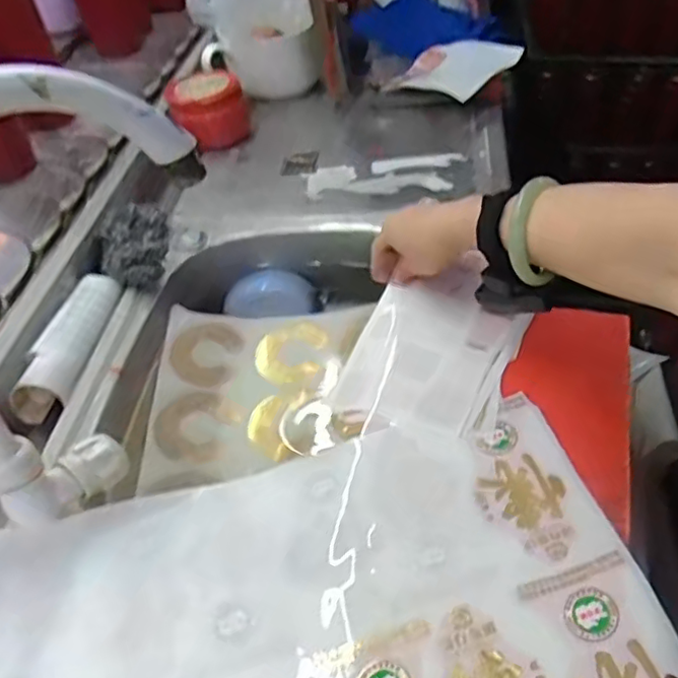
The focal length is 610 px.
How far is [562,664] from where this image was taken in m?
0.33

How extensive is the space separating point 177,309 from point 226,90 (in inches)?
13.39

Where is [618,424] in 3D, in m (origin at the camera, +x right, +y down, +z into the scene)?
(0.224, 0.069, 0.450)

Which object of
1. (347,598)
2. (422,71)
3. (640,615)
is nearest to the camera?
(640,615)

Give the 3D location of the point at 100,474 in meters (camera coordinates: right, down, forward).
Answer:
(-0.167, 0.103, 0.471)

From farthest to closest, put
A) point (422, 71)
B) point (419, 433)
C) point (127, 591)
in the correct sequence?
1. point (422, 71)
2. point (419, 433)
3. point (127, 591)

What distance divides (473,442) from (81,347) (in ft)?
1.29

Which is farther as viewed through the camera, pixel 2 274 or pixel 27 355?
pixel 2 274

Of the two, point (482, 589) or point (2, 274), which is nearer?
point (482, 589)

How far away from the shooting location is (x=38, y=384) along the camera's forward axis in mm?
604

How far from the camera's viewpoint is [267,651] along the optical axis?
381 millimetres

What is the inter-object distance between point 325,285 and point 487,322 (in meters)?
0.29

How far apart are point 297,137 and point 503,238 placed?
0.61 metres

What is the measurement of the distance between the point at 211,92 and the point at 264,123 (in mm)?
119

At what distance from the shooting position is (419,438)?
488 millimetres

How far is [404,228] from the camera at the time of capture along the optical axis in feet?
1.88

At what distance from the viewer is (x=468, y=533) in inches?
16.19

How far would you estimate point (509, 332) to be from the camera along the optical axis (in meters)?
0.54

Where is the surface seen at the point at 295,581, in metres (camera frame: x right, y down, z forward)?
(-0.028, 0.169, 0.413)

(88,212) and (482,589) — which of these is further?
(88,212)

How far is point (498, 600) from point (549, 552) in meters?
0.05

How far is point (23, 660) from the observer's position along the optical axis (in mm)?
418

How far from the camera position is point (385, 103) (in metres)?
0.97
